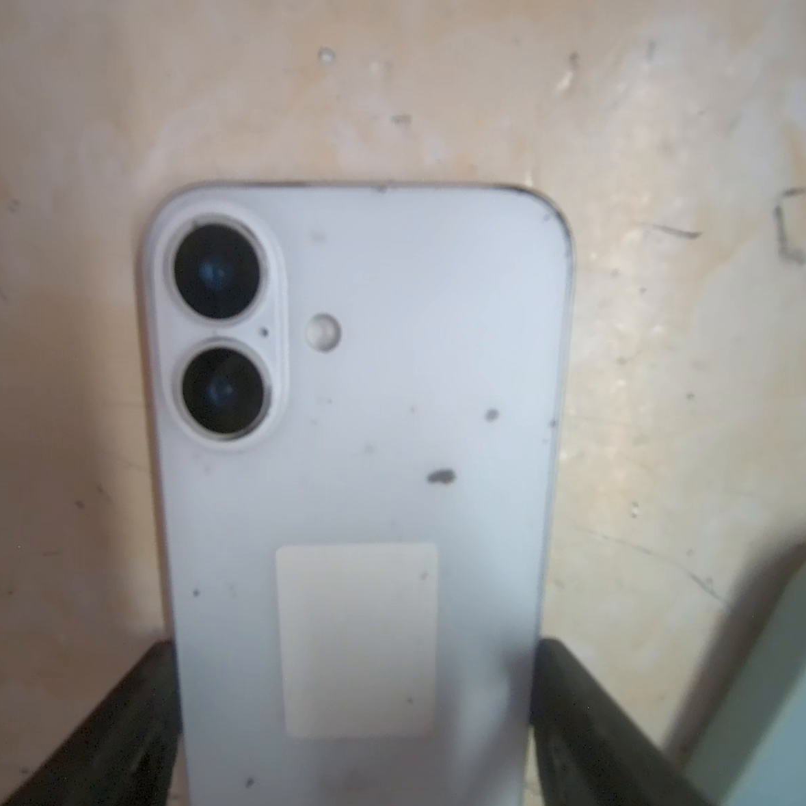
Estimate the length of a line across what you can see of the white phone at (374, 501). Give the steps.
True size ≈ 7.1 cm
Opposite edges: (155, 501), (552, 501)
Size in pixels = 552 - 155 = 397 px
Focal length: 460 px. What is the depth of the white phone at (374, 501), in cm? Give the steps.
Distance = focal length · true size / size in pixels = 460 · 7.1 / 397 = 8.2 cm
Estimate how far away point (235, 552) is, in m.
0.084
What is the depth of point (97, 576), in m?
0.094
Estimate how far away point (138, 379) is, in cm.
8.6
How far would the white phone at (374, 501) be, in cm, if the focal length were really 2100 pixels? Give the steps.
Distance = focal length · true size / size in pixels = 2100 · 7.1 / 397 = 37.6 cm
